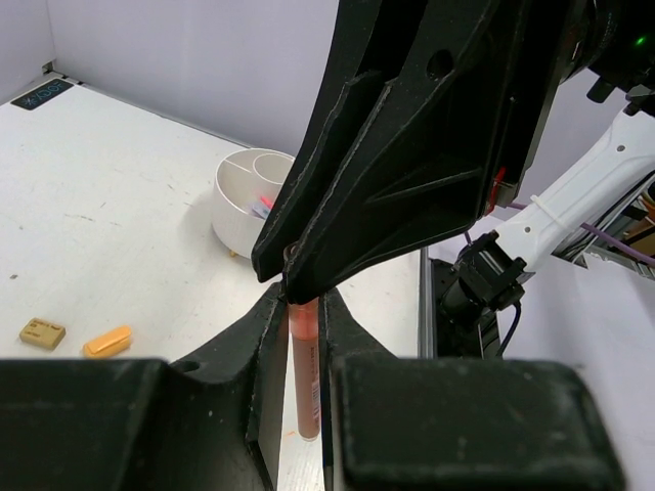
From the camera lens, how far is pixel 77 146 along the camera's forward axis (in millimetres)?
598

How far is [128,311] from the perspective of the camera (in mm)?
449

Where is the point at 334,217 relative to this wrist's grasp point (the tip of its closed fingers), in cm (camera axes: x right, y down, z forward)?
(1.0, -2.6, -3.2)

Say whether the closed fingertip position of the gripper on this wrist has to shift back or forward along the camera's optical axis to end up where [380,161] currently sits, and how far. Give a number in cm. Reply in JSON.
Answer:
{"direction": "back", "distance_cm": 3.4}

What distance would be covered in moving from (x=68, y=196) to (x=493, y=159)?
558 millimetres

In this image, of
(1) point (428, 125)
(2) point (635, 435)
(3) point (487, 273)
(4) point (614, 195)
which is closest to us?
(1) point (428, 125)

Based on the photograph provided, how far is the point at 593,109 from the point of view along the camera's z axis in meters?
0.633

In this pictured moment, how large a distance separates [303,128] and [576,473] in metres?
0.757

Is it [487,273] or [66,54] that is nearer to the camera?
[487,273]

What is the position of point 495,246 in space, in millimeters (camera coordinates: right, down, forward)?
(215, -4, 489)

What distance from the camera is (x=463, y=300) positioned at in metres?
0.551

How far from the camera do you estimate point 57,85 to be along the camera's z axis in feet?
2.242

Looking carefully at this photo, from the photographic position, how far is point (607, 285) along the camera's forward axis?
0.780 m

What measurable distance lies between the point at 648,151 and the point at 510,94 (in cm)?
38.0

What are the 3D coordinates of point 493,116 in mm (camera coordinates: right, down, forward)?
(54, -41, 123)

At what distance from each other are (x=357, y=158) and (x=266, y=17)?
622 mm

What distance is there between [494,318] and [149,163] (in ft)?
1.907

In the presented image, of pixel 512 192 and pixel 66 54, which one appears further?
pixel 66 54

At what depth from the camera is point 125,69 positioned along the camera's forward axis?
72.5cm

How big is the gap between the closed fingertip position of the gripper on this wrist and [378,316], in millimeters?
422

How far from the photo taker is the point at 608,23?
0.576 ft

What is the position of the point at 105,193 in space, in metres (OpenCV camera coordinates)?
(-0.297, -0.077, 0.554)

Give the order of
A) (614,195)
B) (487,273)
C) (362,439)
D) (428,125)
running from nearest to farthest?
(362,439), (428,125), (614,195), (487,273)

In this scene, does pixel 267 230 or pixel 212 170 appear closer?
pixel 267 230

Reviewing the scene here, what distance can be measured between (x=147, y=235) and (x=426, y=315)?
398 millimetres

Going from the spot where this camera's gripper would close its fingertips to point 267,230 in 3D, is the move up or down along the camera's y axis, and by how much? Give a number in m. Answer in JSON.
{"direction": "up", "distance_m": 0.023}

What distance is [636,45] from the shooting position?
0.196 m
